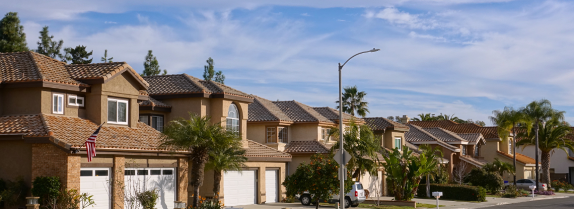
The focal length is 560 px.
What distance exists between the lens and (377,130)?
4684 centimetres

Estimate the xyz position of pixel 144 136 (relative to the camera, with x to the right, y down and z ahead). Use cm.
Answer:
(-658, 150, 2592)

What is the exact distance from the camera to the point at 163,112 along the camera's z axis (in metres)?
31.3

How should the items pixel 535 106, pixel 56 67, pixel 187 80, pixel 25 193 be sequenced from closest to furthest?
pixel 25 193 → pixel 56 67 → pixel 187 80 → pixel 535 106

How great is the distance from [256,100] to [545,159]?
3336 centimetres

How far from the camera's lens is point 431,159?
35500mm

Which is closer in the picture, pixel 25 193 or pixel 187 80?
pixel 25 193

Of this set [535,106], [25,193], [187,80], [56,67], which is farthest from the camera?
[535,106]

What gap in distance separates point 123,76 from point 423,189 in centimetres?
2630

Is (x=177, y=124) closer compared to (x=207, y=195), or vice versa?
(x=177, y=124)

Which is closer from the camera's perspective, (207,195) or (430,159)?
(207,195)

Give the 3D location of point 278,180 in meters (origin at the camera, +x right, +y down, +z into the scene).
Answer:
(-0.54, 4.71, 34.81)

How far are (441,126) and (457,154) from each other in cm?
1347

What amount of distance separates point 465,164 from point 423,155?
2200 cm

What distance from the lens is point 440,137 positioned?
57844 millimetres

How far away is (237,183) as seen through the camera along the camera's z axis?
102 feet

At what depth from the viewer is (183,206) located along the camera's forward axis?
76.8 feet

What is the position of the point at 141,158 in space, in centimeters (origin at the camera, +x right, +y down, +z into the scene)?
(-628, 233, 2420)

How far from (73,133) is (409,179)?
20748 mm

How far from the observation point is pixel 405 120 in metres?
66.4

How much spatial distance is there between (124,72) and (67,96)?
3.01m

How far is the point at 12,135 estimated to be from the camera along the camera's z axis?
21094mm

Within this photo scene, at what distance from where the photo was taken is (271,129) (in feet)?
127
